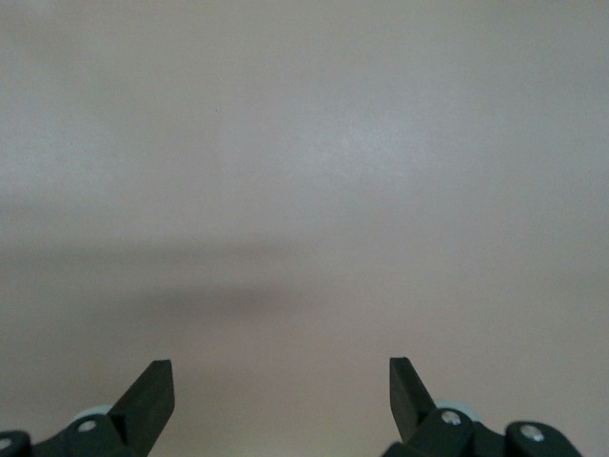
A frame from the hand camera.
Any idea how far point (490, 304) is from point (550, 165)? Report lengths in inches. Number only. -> 9.9
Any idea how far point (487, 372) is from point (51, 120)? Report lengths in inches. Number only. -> 33.4
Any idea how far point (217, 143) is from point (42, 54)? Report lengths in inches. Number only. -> 11.9
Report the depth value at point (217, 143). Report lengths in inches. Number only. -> 23.5
